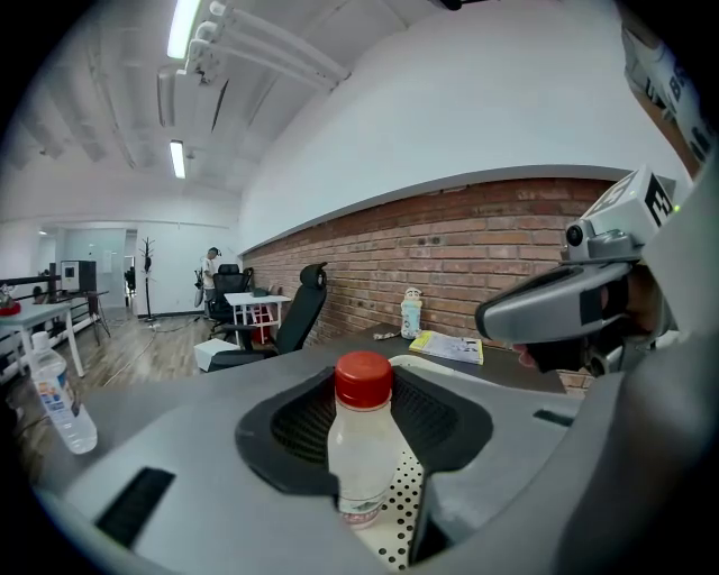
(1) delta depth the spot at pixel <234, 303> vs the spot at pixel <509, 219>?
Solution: The spot at pixel <234, 303> is more remote from the camera than the spot at pixel <509, 219> by 3 ft.
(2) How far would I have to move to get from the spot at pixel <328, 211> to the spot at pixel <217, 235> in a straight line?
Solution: Straight-line distance, the spot at pixel <328, 211> to the spot at pixel <217, 235>: 13 ft.
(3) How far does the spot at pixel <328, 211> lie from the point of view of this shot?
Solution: The depth of the spot at pixel <328, 211> is 3 ft.
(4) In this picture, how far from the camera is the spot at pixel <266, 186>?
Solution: From the lens, the spot at pixel <266, 186> is about 7 ft away.
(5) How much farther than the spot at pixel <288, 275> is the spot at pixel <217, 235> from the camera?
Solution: The distance from the camera to the spot at pixel <217, 235> exceeds that to the spot at pixel <288, 275> by 5 ft.
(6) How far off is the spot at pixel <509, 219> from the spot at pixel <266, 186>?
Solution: The real-world distance between the spot at pixel <266, 186> and the spot at pixel <509, 219> is approximately 9 ft.
